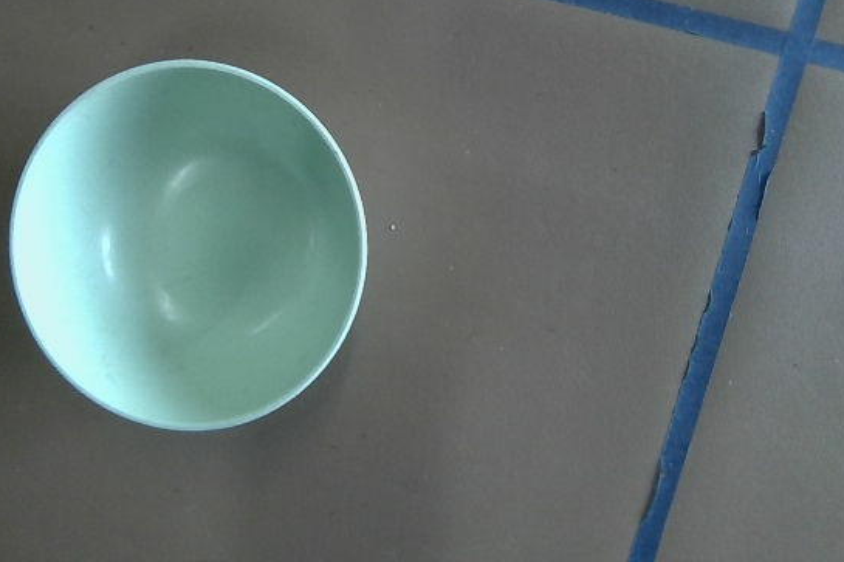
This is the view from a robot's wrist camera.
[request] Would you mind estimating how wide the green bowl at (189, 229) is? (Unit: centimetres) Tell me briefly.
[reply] Edge to edge, the green bowl at (189, 229) spans 13.4 cm.
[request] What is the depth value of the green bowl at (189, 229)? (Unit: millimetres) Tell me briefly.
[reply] The green bowl at (189, 229) lies at roughly 302 mm from the camera.
